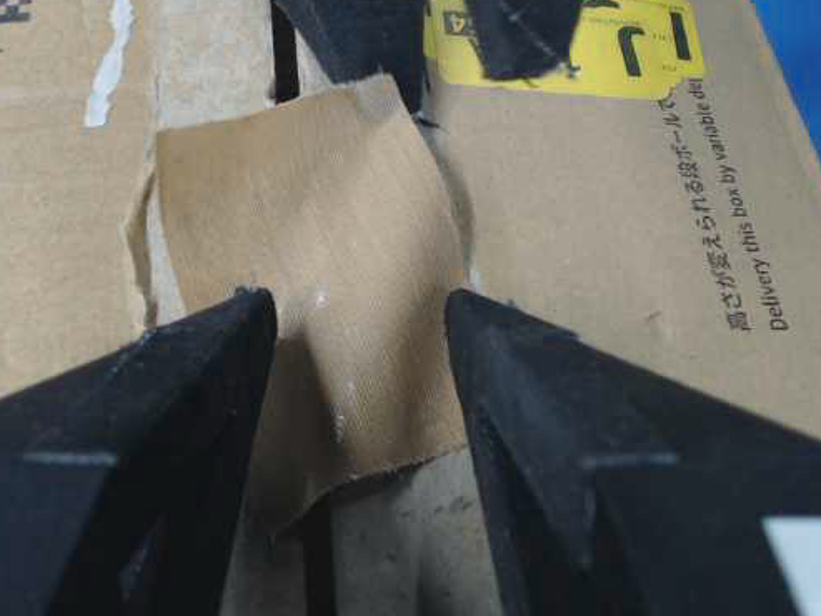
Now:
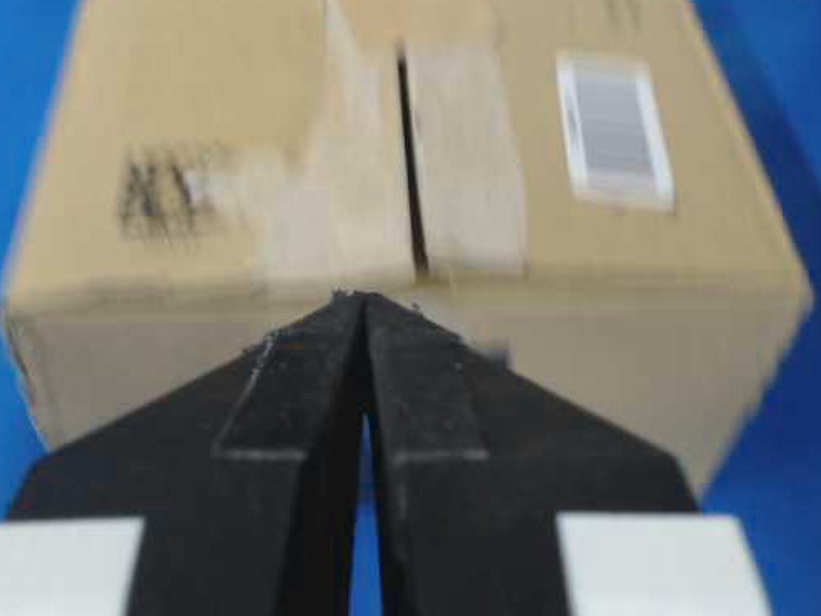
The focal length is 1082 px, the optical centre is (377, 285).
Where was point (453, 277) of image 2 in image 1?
out of view
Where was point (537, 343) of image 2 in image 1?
out of view
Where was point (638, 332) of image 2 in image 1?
out of view
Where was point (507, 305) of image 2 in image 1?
out of view
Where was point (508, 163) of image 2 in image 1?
out of view
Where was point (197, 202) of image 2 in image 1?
out of view
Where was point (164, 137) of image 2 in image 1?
out of view
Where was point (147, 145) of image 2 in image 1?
out of view
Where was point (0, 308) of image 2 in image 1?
out of view
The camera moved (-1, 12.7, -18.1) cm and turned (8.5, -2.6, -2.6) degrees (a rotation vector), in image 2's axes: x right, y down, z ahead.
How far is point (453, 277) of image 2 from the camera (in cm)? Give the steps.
Same point in image 1: out of view, so can't triangulate
Estimated depth ≈ 28.1 cm
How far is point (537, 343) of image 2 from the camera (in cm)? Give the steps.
Same point in image 1: out of view, so can't triangulate
Estimated depth ≈ 29.8 cm
